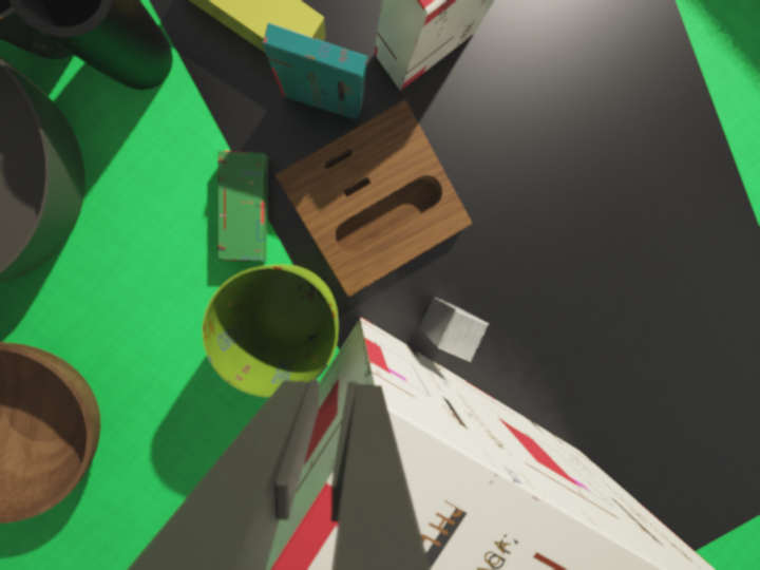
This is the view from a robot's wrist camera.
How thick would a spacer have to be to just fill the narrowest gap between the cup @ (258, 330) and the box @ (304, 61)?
98 millimeters
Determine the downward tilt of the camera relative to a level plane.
83 deg
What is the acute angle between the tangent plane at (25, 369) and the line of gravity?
55 deg
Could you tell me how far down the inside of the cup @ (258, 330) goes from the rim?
75 millimeters
